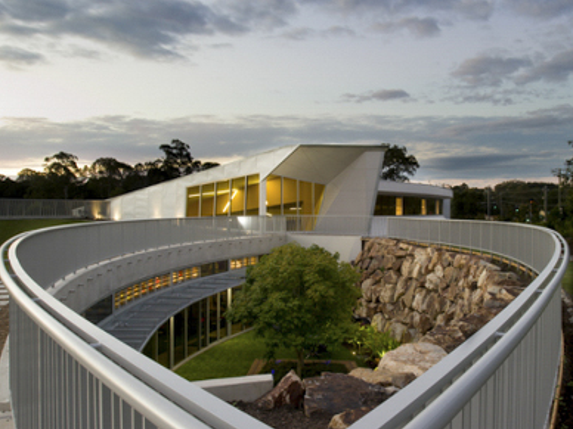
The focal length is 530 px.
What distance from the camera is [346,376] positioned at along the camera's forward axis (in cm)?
592

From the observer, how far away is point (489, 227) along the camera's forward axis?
16.5 meters

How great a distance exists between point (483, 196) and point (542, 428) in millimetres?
65408

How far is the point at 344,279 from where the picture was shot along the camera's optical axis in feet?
73.2

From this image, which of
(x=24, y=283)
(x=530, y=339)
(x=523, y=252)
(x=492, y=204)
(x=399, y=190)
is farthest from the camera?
(x=492, y=204)

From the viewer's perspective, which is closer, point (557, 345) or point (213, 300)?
point (557, 345)

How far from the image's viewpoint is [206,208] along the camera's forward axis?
116 ft

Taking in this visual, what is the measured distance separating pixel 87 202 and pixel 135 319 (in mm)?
46910

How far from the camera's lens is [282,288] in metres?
21.3

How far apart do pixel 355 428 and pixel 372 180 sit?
31850 millimetres

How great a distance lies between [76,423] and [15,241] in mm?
5332

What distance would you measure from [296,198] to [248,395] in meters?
25.7

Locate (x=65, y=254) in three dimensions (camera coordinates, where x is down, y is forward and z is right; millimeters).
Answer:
(743, 10591, -4049)

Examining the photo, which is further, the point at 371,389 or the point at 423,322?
the point at 423,322

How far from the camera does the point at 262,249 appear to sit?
2604cm

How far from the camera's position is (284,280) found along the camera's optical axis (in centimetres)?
2123

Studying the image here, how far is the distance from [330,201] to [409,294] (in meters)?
12.6

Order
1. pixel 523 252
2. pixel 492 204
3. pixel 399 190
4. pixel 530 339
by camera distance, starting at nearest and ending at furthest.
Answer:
1. pixel 530 339
2. pixel 523 252
3. pixel 399 190
4. pixel 492 204

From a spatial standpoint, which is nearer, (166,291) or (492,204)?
(166,291)

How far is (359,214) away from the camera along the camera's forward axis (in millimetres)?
32737

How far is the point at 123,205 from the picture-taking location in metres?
47.3

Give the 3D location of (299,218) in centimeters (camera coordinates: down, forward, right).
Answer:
(26, 3044, 85)

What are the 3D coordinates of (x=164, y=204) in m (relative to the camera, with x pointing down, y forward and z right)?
(-0.76, 40.24, -8.65)
